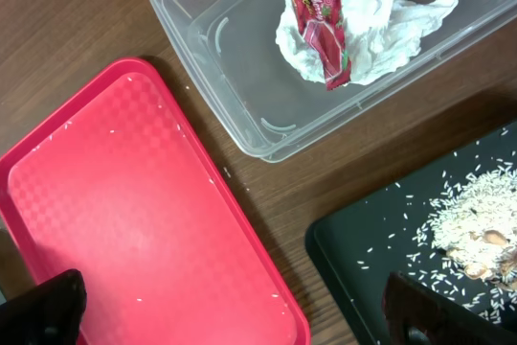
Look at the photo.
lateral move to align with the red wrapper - Right by 84 millimeters.
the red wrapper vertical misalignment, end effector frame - Up by 60 millimeters.
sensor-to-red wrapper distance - 292 millimeters.
